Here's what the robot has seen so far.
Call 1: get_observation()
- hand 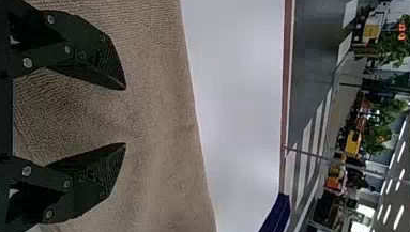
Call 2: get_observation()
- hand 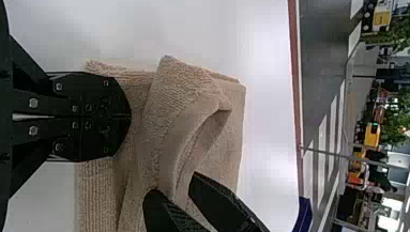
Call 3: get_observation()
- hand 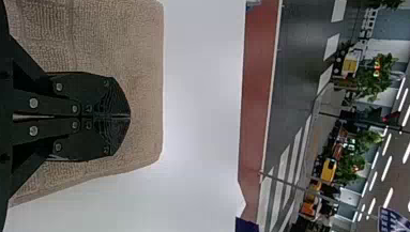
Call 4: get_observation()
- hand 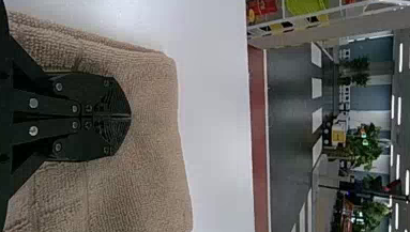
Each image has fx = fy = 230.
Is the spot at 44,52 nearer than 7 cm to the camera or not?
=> nope
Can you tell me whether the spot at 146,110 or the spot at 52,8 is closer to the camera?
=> It looks like the spot at 52,8 is nearer.
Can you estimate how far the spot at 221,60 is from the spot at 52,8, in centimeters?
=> roughly 24.3 cm
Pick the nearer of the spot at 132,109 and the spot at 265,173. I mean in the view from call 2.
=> That's the spot at 132,109.
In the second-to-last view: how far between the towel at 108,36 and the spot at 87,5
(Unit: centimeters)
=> Roughly 3.3 cm.
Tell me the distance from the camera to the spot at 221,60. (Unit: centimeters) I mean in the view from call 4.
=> About 36.8 cm.
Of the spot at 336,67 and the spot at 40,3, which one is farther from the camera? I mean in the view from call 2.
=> The spot at 336,67 is farther.
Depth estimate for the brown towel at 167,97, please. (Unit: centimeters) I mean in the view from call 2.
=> Estimated at 16.0 cm.
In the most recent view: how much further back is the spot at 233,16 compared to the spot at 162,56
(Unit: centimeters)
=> Roughly 17.0 cm farther from the camera.
